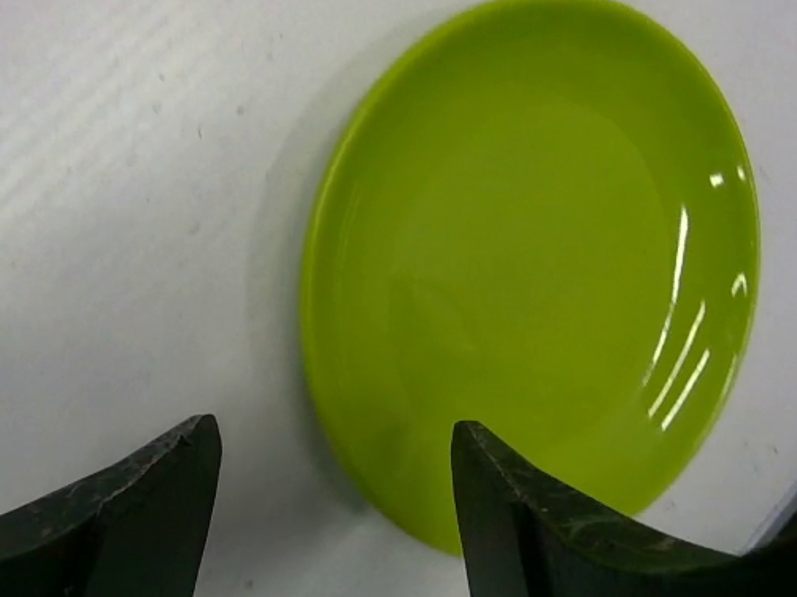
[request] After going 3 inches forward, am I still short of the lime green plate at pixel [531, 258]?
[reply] No
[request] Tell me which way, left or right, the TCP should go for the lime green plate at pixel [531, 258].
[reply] Right
